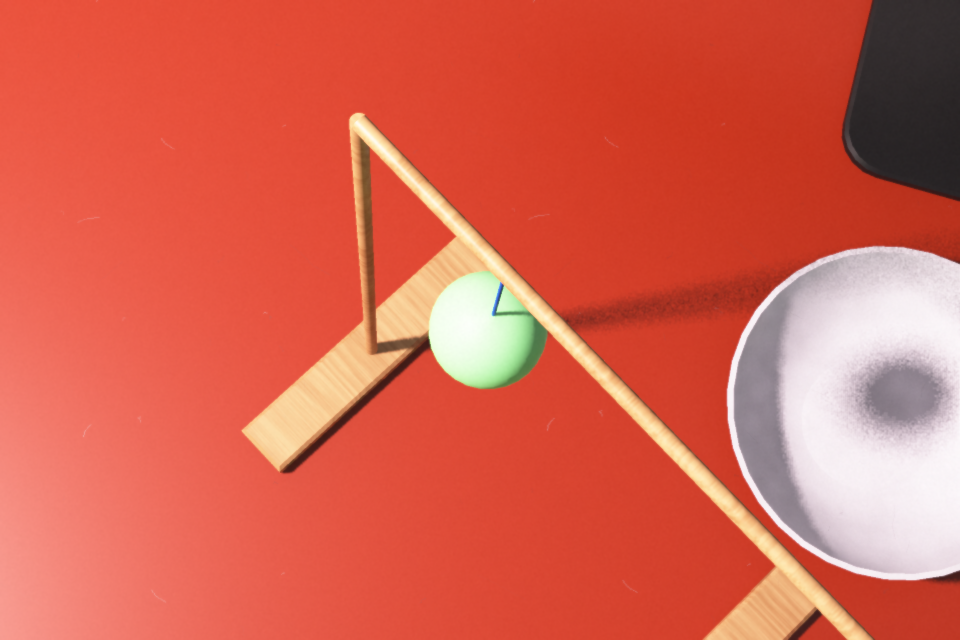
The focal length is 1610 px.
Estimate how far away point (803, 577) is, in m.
0.486
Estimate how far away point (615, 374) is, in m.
0.497
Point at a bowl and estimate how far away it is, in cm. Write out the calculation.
Position in the image: (857, 410)
Edges: (844, 251), (844, 568)
Apparent size = 568 − 251 = 317 px
Physical size ≈ 16.6 cm
Depth = focal length × physical size ÷ apparent size = 1610 × 16.6 ÷ 317 = 84.3 cm
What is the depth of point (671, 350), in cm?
88.7
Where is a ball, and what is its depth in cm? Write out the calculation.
Position in the image: (484, 335)
Edges: (441, 295), (522, 376)
Apparent size = √((522 − 441)² + (376 − 295)²) = 115 px
Physical size ≈ 4.1 cm
Depth = focal length × physical size ÷ apparent size = 1610 × 4.1 ÷ 115 = 57.4 cm
